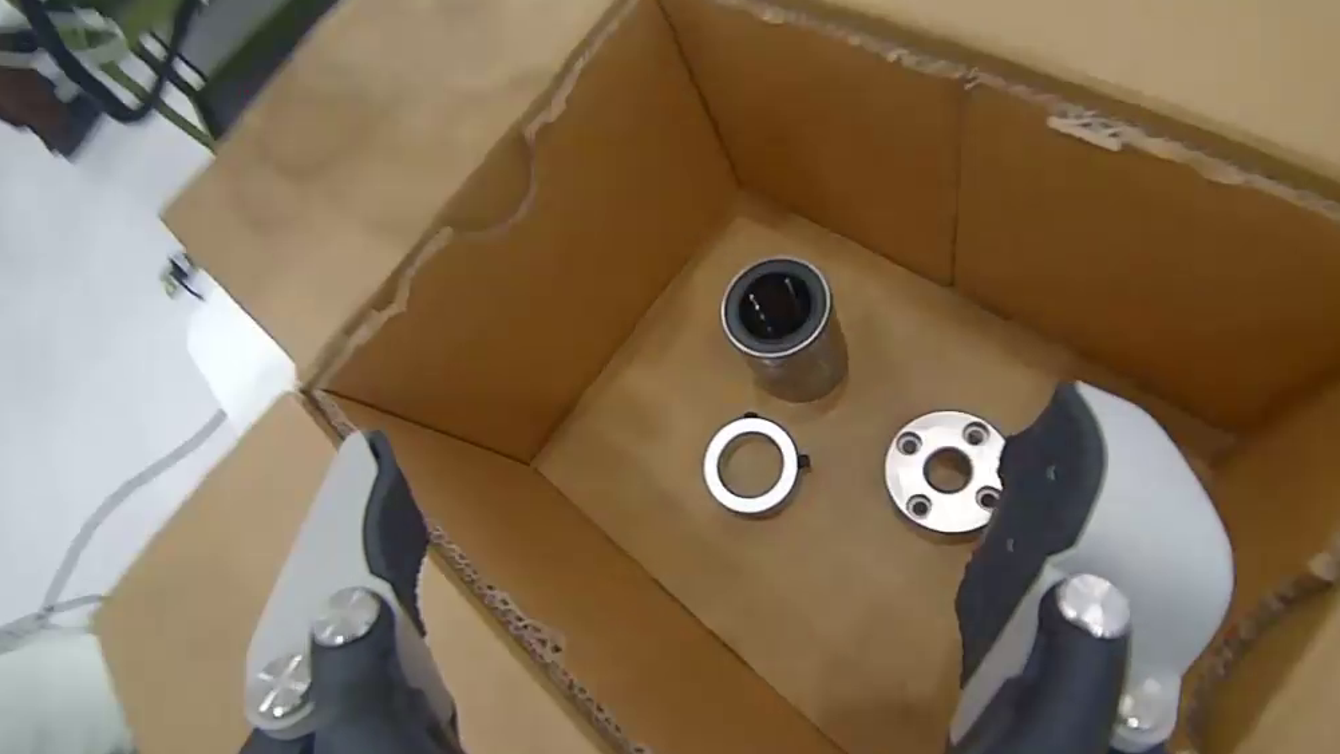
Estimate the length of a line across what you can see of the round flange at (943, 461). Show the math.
Actual span ≈ 5.6 cm
Edge pixels: (939, 531), (946, 410)
Span in pixels = √((946 − 939)² + (531 − 410)²) = 121 px
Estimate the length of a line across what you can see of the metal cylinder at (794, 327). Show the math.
Actual span ≈ 4.9 cm
Edge pixels: (733, 345), (837, 316)
Span in pixels = √((837 − 733)² + (345 − 316)²) = 108 px
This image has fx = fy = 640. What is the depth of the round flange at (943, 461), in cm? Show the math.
Depth = focal length × actual span / span in pixels = 640 × 5.6 / 121 = 29.6 cm
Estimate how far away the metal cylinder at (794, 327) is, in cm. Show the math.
Depth = focal length × actual span / span in pixels = 640 × 4.9 / 108 = 29.0 cm
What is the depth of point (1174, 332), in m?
0.241
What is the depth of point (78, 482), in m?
1.393
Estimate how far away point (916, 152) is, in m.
0.254
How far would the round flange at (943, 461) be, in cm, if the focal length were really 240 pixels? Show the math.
Depth = focal length × actual span / span in pixels = 240 × 5.6 / 121 = 11.1 cm
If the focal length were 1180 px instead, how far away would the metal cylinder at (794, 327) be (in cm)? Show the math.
Depth = focal length × actual span / span in pixels = 1180 × 4.9 / 108 = 53.5 cm
